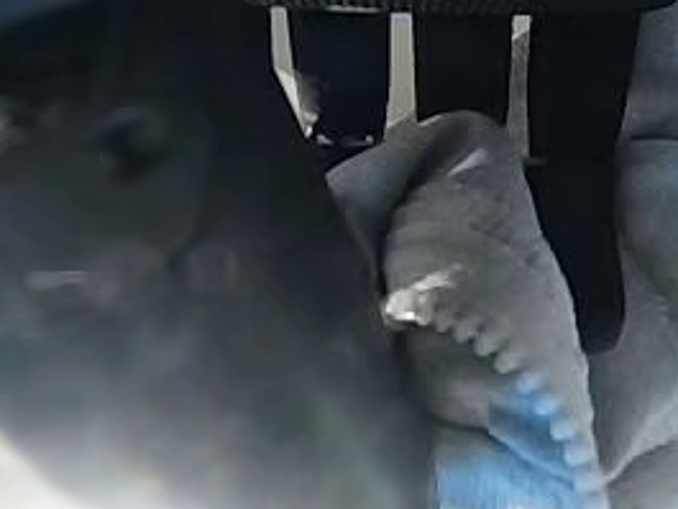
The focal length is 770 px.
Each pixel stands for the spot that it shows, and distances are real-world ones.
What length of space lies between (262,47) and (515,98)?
6.0 centimetres

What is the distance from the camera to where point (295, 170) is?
0.208ft

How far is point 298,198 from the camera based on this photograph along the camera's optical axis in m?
0.064

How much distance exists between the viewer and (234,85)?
2.23 inches

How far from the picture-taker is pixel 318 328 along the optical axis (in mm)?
66

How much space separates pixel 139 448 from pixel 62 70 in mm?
34

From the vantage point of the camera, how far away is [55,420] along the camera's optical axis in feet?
0.222

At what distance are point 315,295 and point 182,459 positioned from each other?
1.9 centimetres

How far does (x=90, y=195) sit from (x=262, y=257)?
1.4cm

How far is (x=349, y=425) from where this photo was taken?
0.071m

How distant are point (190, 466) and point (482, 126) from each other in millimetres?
55

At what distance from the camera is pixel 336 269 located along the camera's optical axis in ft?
0.224

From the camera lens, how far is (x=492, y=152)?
0.096 metres

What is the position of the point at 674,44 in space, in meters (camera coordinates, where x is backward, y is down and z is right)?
(-0.096, -0.027, 0.043)

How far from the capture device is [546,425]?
0.256 feet

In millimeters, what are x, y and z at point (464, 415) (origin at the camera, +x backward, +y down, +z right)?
(-80, 17, 13)

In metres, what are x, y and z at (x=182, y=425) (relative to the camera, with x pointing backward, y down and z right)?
(-0.066, 0.014, -0.013)
